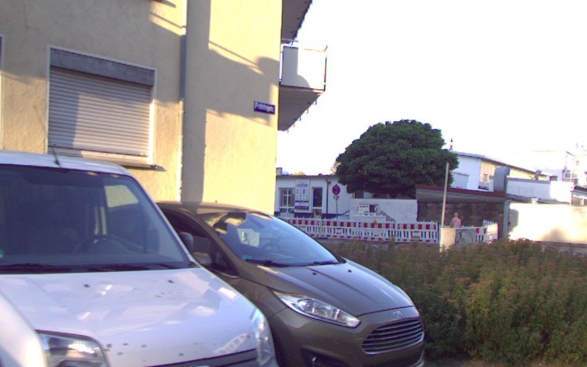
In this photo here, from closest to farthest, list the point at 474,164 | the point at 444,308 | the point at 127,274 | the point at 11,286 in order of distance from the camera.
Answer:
1. the point at 11,286
2. the point at 127,274
3. the point at 444,308
4. the point at 474,164

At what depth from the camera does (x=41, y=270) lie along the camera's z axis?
303 centimetres

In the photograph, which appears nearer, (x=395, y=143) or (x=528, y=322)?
(x=528, y=322)

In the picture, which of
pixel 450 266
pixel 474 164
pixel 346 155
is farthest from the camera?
pixel 474 164

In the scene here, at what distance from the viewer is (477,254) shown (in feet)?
31.8

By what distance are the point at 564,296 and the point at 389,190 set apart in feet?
113

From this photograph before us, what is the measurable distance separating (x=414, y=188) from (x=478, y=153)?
2054cm

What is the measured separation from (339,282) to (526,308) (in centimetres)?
253

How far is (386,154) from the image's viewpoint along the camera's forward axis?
122 feet

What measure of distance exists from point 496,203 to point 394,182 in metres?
6.43

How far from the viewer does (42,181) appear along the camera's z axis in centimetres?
374

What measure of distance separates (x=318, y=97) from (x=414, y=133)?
23979mm

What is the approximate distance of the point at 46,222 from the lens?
4.56m

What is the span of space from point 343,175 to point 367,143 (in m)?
3.10

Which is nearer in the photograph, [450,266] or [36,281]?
[36,281]

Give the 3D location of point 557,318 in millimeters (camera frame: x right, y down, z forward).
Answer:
(2619, 1331, 6504)

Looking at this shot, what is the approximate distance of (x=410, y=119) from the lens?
39.9 meters

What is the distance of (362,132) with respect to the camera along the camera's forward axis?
39368mm

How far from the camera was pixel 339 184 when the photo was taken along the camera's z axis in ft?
124

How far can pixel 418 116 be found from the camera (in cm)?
3980

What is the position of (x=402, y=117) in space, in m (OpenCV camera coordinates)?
(6.73, -3.98, 40.23)

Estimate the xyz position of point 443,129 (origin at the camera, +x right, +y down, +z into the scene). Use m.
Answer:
(9.09, -3.14, 39.64)

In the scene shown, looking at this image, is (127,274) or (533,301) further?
(533,301)
